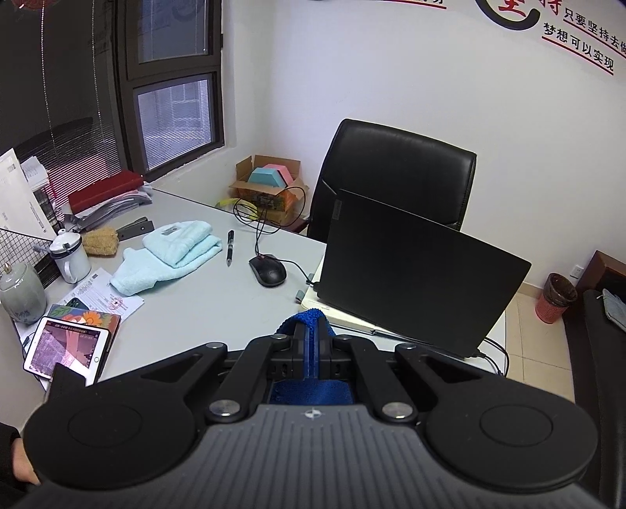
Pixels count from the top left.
> Would the centre of the photo get closer to the black laptop if the black laptop were nudged slightly leftward?
yes
> If someone who confuses left with right were asked to point at the object on the right here, which would they point at, the mouse or the black laptop?
the mouse
> Claim one: the black laptop is longer than the mouse. Claim two: the black laptop is shorter than the mouse. Which one can be accepted, claim two or claim one?
claim one
> Turn the picture a quarter turn clockwise: would the tablet be above or below the mouse?
above
> To group a napkin with the tablet, which side of the photo, right or left, should it be placed on?
left
